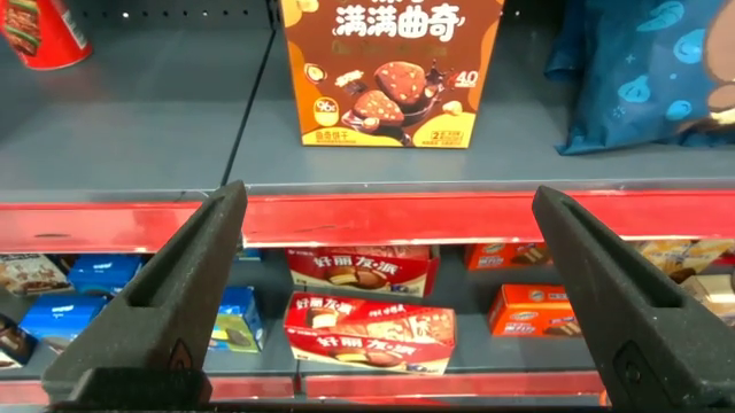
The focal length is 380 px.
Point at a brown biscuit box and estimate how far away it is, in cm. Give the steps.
Pixel: (391, 69)
Edges: (292, 73), (486, 73)
Span in the image = 486 - 292 = 194 px
Actual span ≈ 13.2 cm
Depth = focal length · actual span / span in the image = 380 · 13.2 / 194 = 25.9 cm
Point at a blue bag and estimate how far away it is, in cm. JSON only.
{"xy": [649, 69], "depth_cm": 25.5}
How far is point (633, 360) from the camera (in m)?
0.077
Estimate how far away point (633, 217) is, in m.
0.280
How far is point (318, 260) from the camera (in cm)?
61.9
